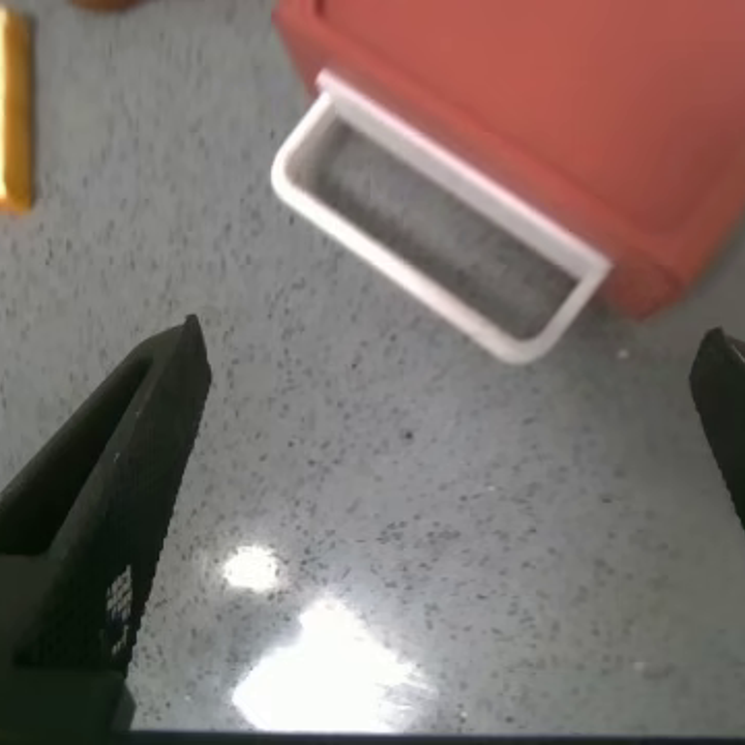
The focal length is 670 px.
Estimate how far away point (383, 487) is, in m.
0.32
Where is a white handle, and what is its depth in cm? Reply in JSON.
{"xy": [342, 104], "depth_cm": 29.7}
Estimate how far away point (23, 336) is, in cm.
35.3
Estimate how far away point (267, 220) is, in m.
0.34
